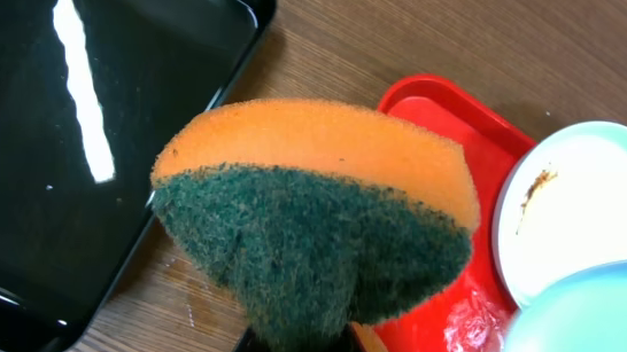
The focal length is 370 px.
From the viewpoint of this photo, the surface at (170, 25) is 26 cm away.
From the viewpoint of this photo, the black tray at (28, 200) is 23 cm away.
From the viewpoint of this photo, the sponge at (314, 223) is 6 cm away.
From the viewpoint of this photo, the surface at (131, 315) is 24 cm away.
